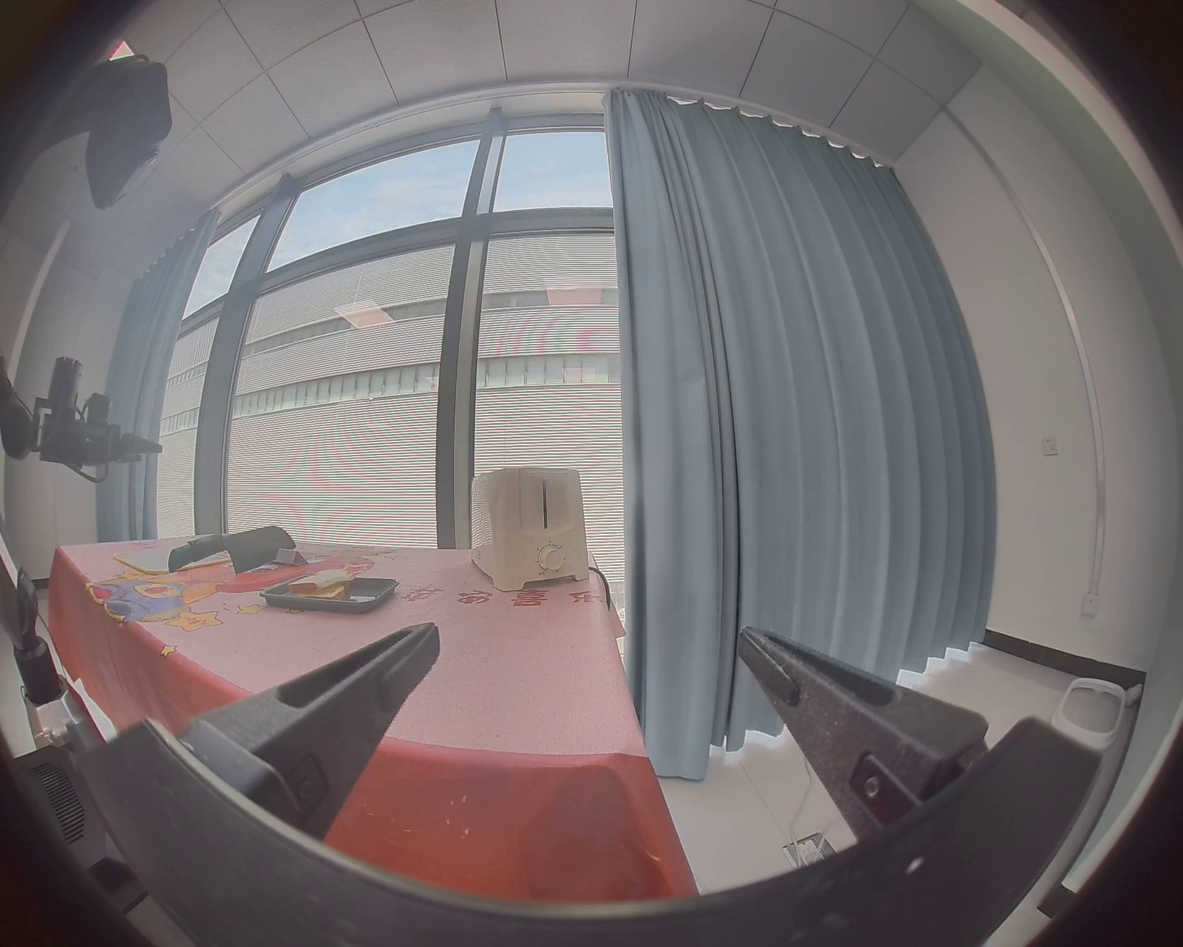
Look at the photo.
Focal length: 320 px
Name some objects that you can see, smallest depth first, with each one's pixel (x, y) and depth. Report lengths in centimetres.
- black tray: [365, 594], 34.2 cm
- white toaster: [528, 523], 41.9 cm

